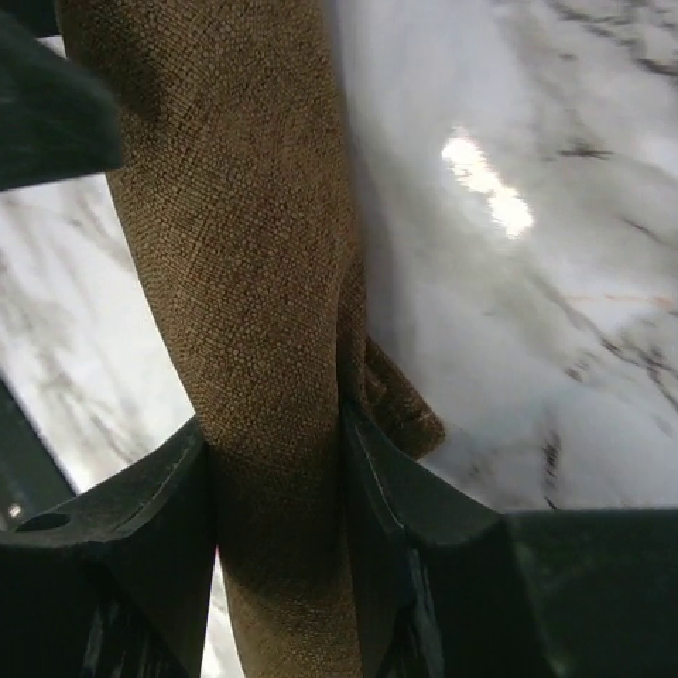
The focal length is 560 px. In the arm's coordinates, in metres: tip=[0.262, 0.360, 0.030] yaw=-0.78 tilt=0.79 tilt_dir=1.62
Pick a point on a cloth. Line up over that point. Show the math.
Cloth: at (232, 191)
Spot straight below the gripper: (317, 393)
Offset right in the picture ≈ 0.011 m, after correcting for the viewing angle (in raw pixels, the point is left of the landing spot)
Offset up in the picture ≈ 0.061 m
Picture right, in the arm's axes = (cos(yaw), sin(yaw)) = (cos(-0.78), sin(-0.78)) = (0.711, -0.703)
Picture up, in the arm's axes = (-sin(yaw), cos(yaw)) = (0.703, 0.711)
Move = offset right * picture right + offset up * picture up = 0.011 * (0.711, -0.703) + 0.061 * (0.703, 0.711) = (0.051, 0.036) m
Target = tip + move = (0.262, 0.360) + (0.051, 0.036) = (0.313, 0.396) m
Distance to move = sqrt(0.051^2 + 0.036^2) = 0.062 m
Lined up already (within 0.02 m)? 0.062 >= 0.02, so no
